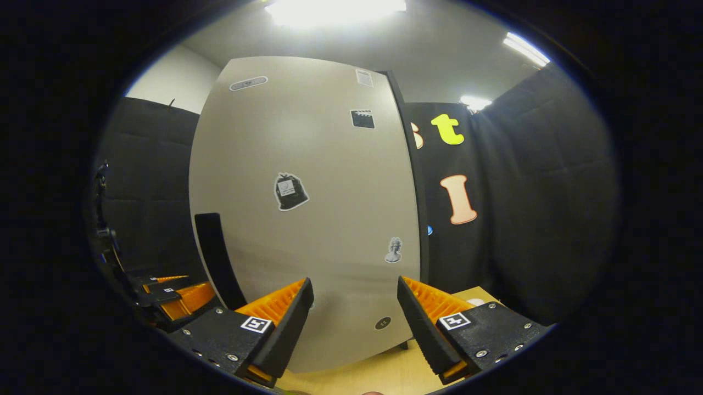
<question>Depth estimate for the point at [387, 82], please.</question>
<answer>0.311 m.</answer>
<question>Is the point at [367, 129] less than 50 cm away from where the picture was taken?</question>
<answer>Yes.</answer>
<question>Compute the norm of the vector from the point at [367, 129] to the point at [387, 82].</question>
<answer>0.197 m.</answer>
